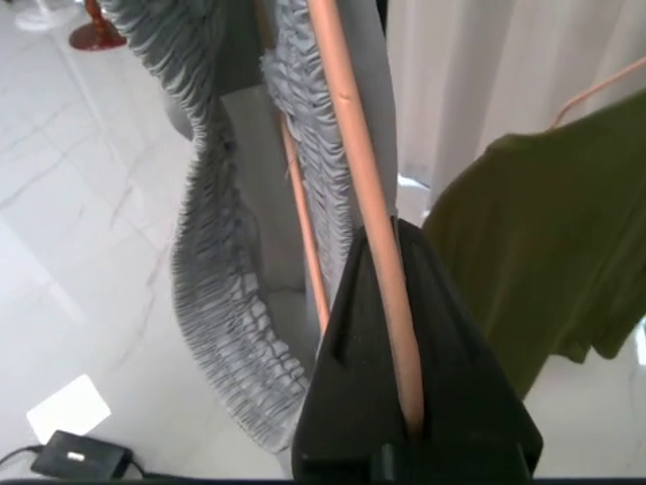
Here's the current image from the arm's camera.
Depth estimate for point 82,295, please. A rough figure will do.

about 145 cm

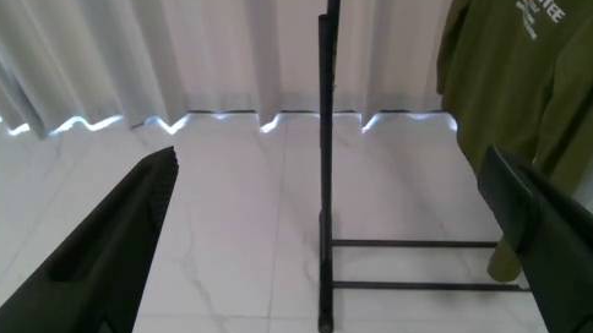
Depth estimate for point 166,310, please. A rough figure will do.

about 110 cm

